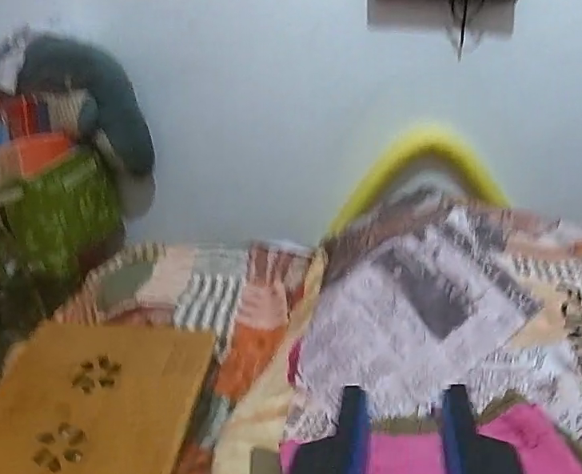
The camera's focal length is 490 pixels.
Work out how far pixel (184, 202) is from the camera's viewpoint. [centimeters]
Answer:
163 centimeters.
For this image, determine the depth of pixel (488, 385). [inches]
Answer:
21 inches.
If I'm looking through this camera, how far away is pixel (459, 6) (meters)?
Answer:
1.23 meters.
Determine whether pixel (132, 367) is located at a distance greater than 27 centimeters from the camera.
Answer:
Yep.
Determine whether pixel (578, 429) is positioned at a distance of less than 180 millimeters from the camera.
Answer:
Nope.
